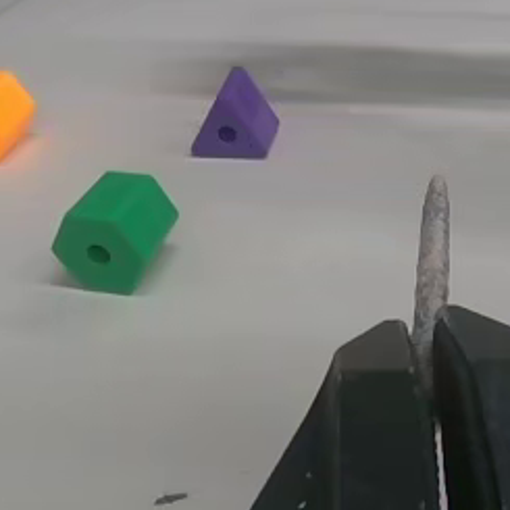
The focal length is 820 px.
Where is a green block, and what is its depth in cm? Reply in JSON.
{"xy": [111, 234], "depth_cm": 24.7}
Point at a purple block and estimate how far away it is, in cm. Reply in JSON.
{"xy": [240, 125], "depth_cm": 32.3}
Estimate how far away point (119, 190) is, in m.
0.26
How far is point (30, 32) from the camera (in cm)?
46.5
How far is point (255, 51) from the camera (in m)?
0.43
